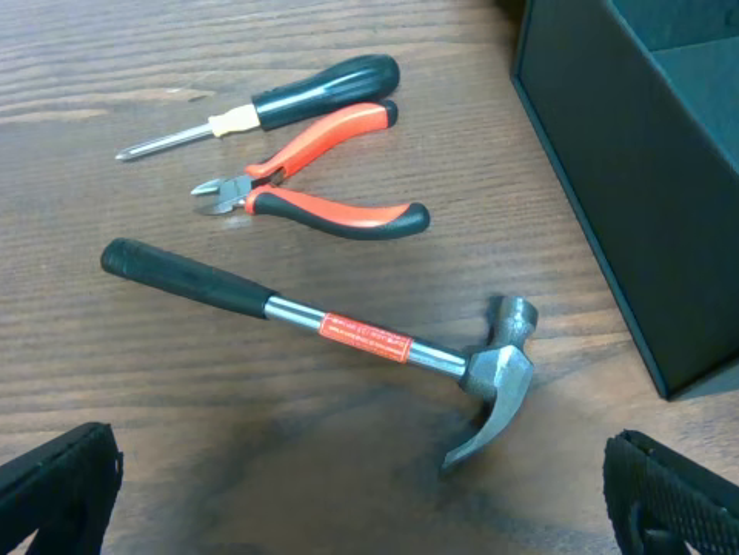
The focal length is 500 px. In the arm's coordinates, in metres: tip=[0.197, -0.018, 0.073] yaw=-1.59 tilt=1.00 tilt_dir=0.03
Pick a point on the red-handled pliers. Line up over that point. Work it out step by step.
Red-handled pliers: pixel (248, 191)
Where the gripper would land: (380, 506)
Offset right in the image ≈ -0.059 m
Offset up in the image ≈ 0.131 m
Image right, in the arm's axes = (cos(yaw), sin(yaw)) = (cos(-1.59), sin(-1.59)) = (-0.019, -1.000)
Image up, in the arm's axes = (-sin(yaw), cos(yaw)) = (1.000, -0.019)
Move = offset right × image right + offset up × image up = -0.059 × (-0.019, -1.000) + 0.131 × (1.000, -0.019) = (0.132, 0.057) m
New position = tip + move = (0.197, -0.018) + (0.132, 0.057) = (0.329, 0.039) m
Length of the move = √(0.132² + 0.057²) = 0.144 m
Lined up to begin with (within 0.02 m)? 0.144 ≥ 0.02, so no
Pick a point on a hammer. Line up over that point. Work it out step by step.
Hammer: pixel (491, 372)
Where the gripper would land: (380, 506)
Offset right in the image ≈ 0.040 m
Offset up in the image ≈ 0.041 m
Image right, in the arm's axes = (cos(yaw), sin(yaw)) = (cos(-1.59), sin(-1.59)) = (-0.019, -1.000)
Image up, in the arm's axes = (-sin(yaw), cos(yaw)) = (1.000, -0.019)
Move = offset right × image right + offset up × image up = 0.040 × (-0.019, -1.000) + 0.041 × (1.000, -0.019) = (0.040, -0.041) m
New position = tip + move = (0.197, -0.018) + (0.040, -0.041) = (0.237, -0.059) m
Length of the move = √(0.040² + (-0.041)²) = 0.057 m
Lined up to begin with (within 0.02 m)? 0.057 ≥ 0.02, so no
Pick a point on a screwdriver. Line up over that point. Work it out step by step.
Screwdriver: pixel (357, 79)
Where the gripper would land: (380, 506)
Offset right in the image ≈ -0.009 m
Offset up in the image ≈ 0.195 m
Image right, in the arm's axes = (cos(yaw), sin(yaw)) = (cos(-1.59), sin(-1.59)) = (-0.019, -1.000)
Image up, in the arm's axes = (-sin(yaw), cos(yaw)) = (1.000, -0.019)
Move = offset right × image right + offset up × image up = -0.009 × (-0.019, -1.000) + 0.195 × (1.000, -0.019) = (0.195, 0.005) m
New position = tip + move = (0.197, -0.018) + (0.195, 0.005) = (0.392, -0.013) m
Length of the move = √(0.195² + 0.005²) = 0.195 m
Lined up to begin with (within 0.02 m)? 0.195 ≥ 0.02, so no
